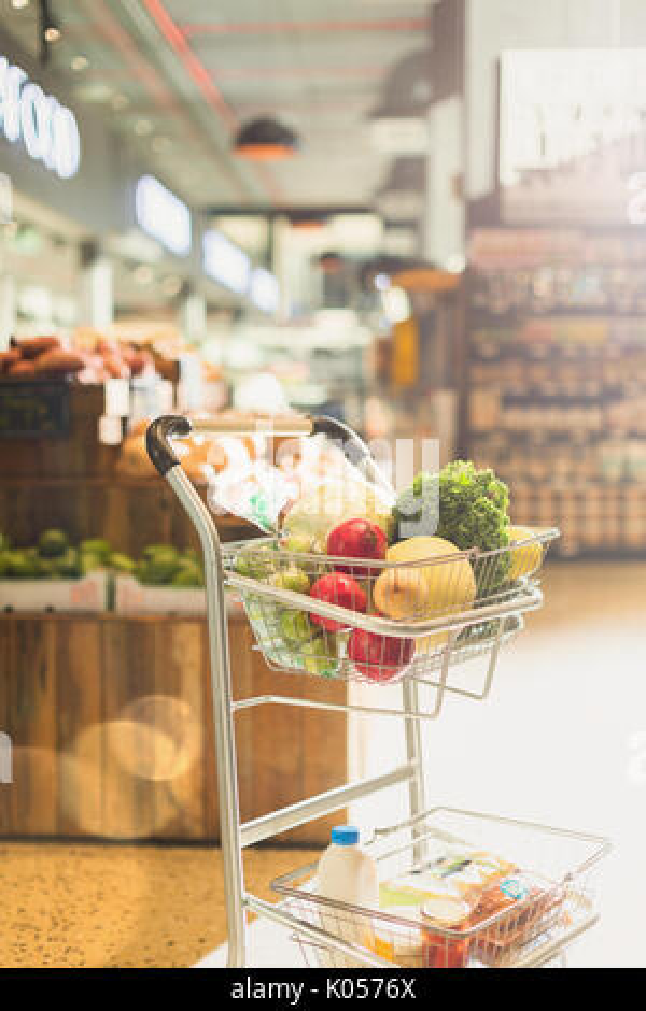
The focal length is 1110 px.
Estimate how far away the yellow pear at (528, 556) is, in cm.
176.3
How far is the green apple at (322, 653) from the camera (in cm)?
167.8
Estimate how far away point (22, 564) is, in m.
3.395
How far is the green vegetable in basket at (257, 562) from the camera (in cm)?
173.4
